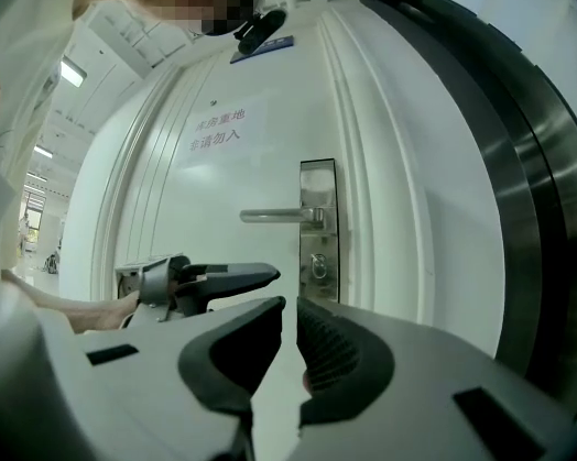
1. Which one is farther, camera-wise: the steel lock plate at x=318, y=231 or the point at x=312, y=78? Reply in plain English.
The point at x=312, y=78 is more distant.
2. Which one is farther, camera-wise: the point at x=208, y=233 or the point at x=237, y=296? Reply in plain English.
The point at x=208, y=233 is more distant.
3. Which one is farther, camera-wise: the key at x=317, y=266 or the point at x=283, y=171? Reply in plain English.
The point at x=283, y=171 is more distant.
4. Say how far the steel lock plate at x=318, y=231 is from the key at x=317, y=266. Roughly is fine. Reply in plain English.
Somewhere around 0.06 meters.
5. depth from camera for the point at x=382, y=111
Roughly is fine. Reply in plain English.
The depth is 0.24 meters.
6. Camera-to-point at x=298, y=270 range? Roughly is fine. Reply in plain English.
Looks like 0.29 meters.
7. How far does the point at x=309, y=258 lie from the point of view of this shot? Roughly is fine. Reply in plain English.
Roughly 0.28 meters.
